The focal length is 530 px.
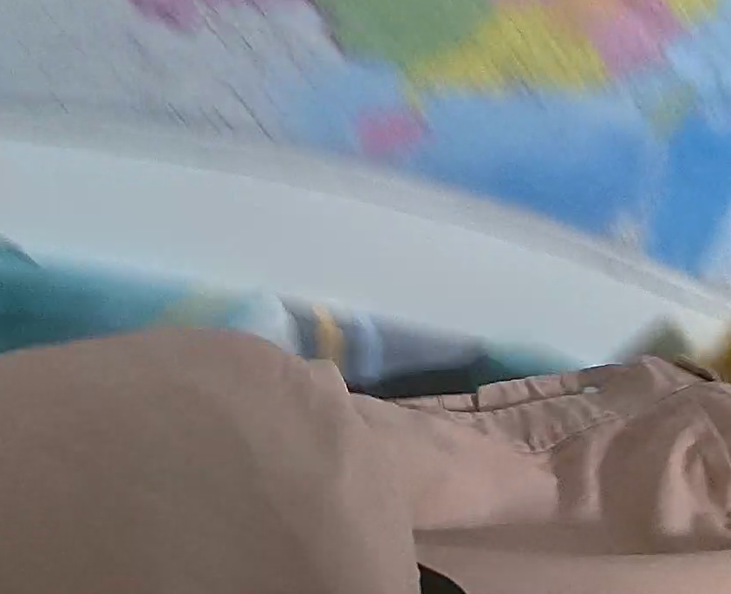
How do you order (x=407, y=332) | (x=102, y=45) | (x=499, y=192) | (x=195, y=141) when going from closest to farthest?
(x=102, y=45) < (x=195, y=141) < (x=499, y=192) < (x=407, y=332)

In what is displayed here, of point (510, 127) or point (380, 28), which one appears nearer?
point (380, 28)

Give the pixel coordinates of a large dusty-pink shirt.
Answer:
(52, 568)

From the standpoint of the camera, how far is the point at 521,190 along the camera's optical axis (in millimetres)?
324

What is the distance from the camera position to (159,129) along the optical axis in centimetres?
27.9

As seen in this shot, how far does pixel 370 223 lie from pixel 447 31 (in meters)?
0.13

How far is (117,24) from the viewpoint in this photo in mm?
238

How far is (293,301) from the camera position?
354mm

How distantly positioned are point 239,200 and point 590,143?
22.2cm

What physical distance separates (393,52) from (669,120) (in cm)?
19.0

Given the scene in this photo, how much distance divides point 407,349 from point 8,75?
317 mm

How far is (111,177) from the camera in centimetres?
29.3

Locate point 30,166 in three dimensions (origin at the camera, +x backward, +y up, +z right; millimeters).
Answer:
(-279, 87, -204)

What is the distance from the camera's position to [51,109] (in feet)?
0.85

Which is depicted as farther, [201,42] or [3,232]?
[3,232]

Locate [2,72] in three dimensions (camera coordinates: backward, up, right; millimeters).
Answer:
(-239, 138, -203)

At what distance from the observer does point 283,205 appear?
0.32 metres

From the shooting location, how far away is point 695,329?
0.41 metres
